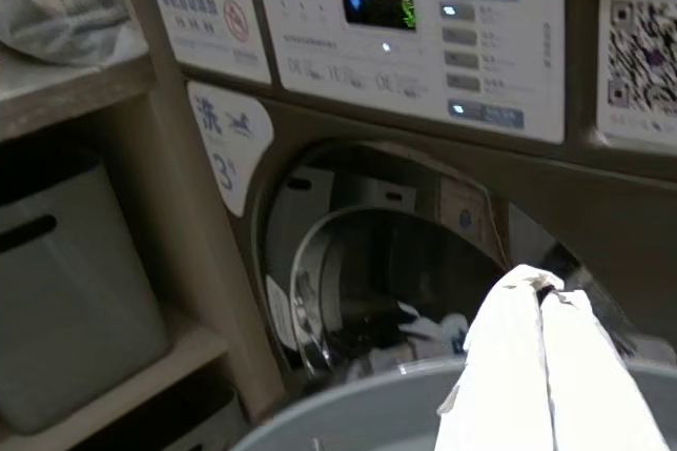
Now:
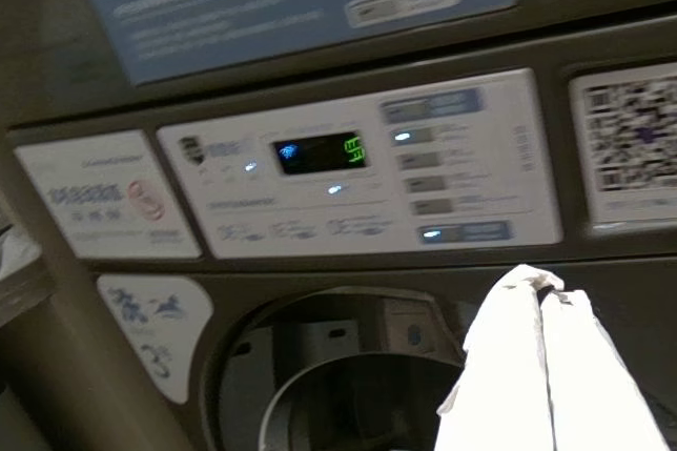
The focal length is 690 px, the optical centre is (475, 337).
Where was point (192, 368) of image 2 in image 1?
[250, 186]
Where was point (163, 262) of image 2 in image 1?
[241, 81]
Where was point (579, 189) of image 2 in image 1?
[591, 97]
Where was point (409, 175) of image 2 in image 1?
[449, 48]
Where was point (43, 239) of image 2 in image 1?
[151, 36]
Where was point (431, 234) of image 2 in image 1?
[458, 108]
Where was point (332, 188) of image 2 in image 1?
[385, 45]
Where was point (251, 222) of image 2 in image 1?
[315, 61]
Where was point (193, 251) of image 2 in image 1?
[266, 77]
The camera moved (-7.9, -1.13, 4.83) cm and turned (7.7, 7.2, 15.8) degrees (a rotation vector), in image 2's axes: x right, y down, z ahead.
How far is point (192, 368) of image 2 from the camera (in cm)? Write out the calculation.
Match in image 1: (250, 186)
Lens distortion: small
With the camera's turn undone = (250, 186) rotated by (-7.7, -7.2, -15.8) degrees = (133, 356)
Shift in x = 133 - 192 = -59 px
Pixels from centre = 133 - 475 = -342 px
Depth = (focal length * move right - pixels from centre * move ahead) / shift = (690 * (-7.9) - (-342) * 4.83) / (-59) = (-5451 - (-1651.86)) / (-59) = -3799.14 / (-59) = 64.4 cm
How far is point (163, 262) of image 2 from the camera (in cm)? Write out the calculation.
Match in image 1: (241, 81)
Lens distortion: small
With the camera's turn undone = (241, 81) rotated by (-7.7, -7.2, -15.8) degrees = (99, 255)
Shift in x = 99 - 163 = -64 px
Pixels from centre = 99 - 475 = -376 px
Depth = (focal length * move right - pixels from centre * move ahead) / shift = (690 * (-7.9) - (-376) * 4.83) / (-64) = (-5451 - (-1816.08)) / (-64) = -3634.92 / (-64) = 56.8 cm
